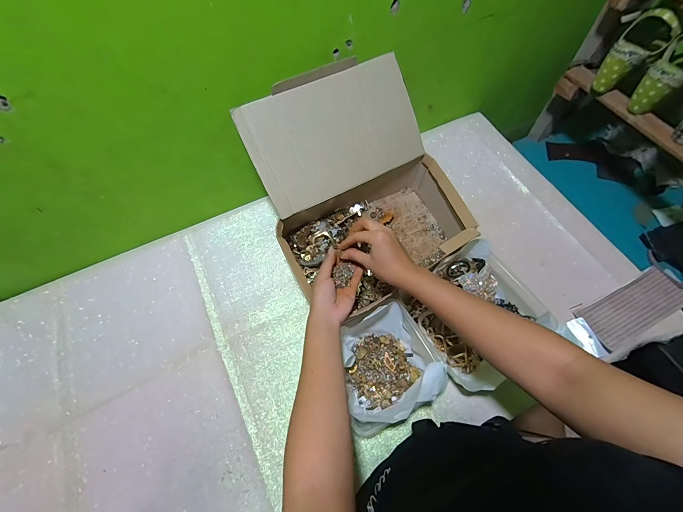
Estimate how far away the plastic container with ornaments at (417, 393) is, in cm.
50.7
